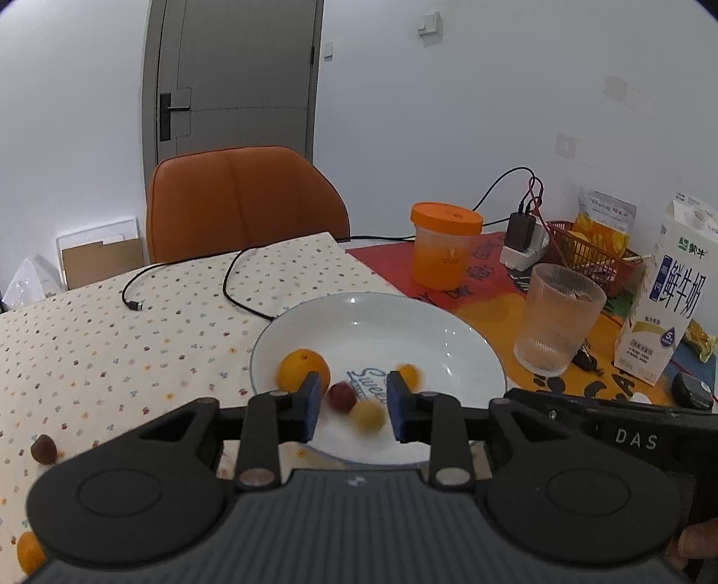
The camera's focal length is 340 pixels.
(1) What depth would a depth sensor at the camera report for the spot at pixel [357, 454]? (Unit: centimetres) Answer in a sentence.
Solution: The camera is 21.1 centimeters from the spot at pixel [357, 454].
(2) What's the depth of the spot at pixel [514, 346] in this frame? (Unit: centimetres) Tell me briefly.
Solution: About 35.2 centimeters.
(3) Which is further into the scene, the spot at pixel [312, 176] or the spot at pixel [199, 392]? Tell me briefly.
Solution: The spot at pixel [312, 176].
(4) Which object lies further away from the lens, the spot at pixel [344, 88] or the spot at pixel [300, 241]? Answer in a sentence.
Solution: It's the spot at pixel [344, 88].
